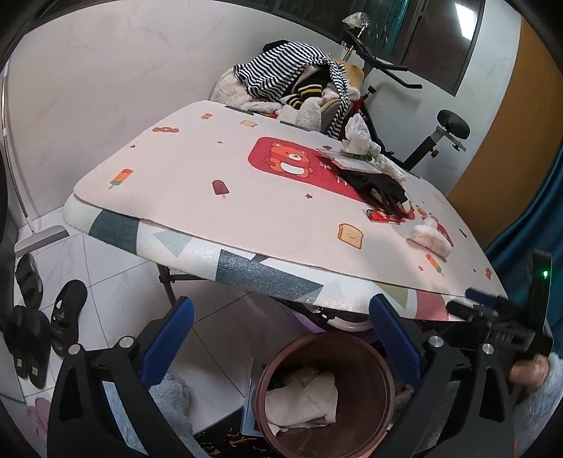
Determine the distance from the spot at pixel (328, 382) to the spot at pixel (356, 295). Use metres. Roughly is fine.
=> 0.33 metres
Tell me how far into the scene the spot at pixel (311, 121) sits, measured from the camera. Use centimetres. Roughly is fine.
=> 72 centimetres
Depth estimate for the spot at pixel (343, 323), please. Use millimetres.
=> 518 millimetres
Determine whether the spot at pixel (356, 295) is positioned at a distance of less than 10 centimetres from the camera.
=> No
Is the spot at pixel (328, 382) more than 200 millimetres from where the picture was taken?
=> Yes
